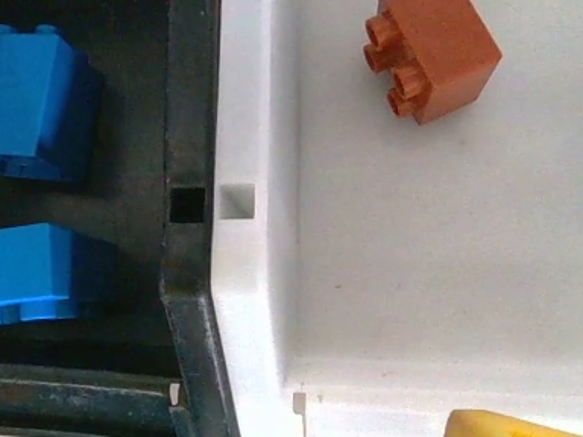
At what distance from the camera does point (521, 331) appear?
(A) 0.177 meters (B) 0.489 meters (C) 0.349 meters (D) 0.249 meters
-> A
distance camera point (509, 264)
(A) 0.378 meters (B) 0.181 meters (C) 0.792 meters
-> B
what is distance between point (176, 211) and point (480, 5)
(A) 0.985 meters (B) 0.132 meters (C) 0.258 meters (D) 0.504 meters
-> B
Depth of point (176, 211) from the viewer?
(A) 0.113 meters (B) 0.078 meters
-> A
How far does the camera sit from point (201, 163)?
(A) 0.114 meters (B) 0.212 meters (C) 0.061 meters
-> A
